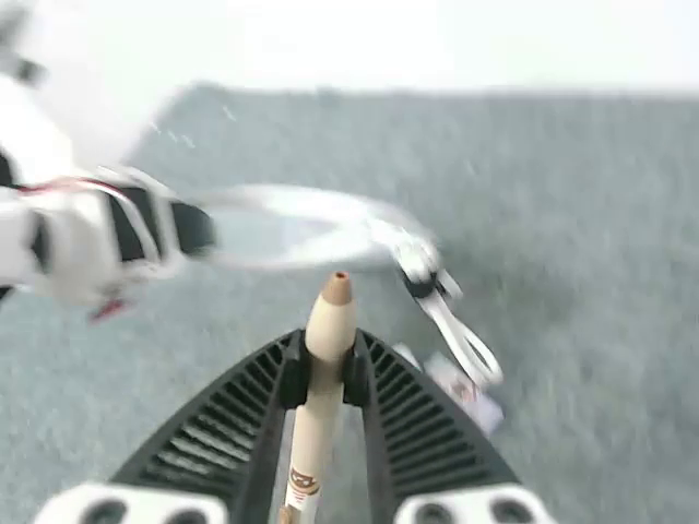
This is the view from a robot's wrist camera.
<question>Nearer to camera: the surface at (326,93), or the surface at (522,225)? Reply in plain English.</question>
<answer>The closer one is the surface at (522,225).</answer>
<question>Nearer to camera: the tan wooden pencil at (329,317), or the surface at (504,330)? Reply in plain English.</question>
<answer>The closer one is the tan wooden pencil at (329,317).</answer>
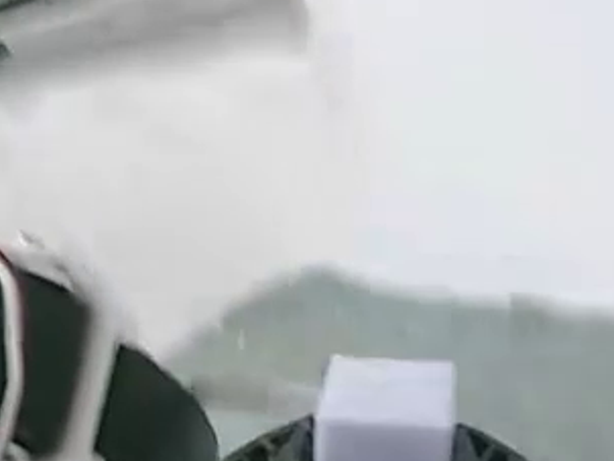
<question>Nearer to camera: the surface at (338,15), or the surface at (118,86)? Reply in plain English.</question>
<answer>The closer one is the surface at (338,15).</answer>
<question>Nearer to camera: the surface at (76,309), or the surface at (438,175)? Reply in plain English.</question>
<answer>The closer one is the surface at (76,309).</answer>
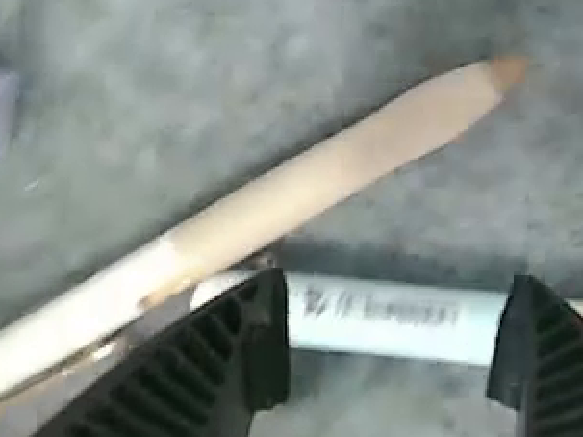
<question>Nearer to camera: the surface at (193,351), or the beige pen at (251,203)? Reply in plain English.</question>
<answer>The closer one is the surface at (193,351).</answer>
